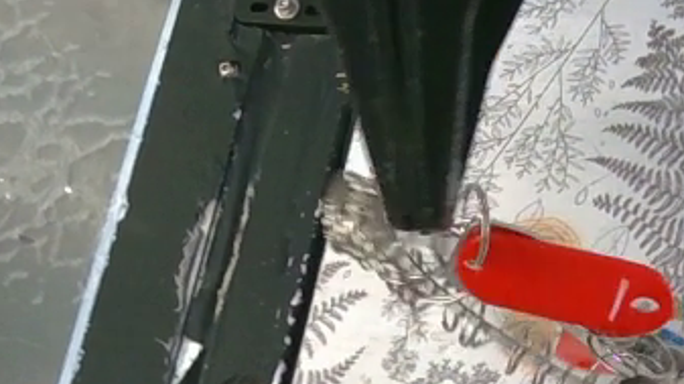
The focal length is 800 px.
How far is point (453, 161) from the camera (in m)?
0.126
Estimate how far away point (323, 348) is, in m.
0.410
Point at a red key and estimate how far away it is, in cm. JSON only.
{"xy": [603, 293], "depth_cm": 17.6}
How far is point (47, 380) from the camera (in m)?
0.439
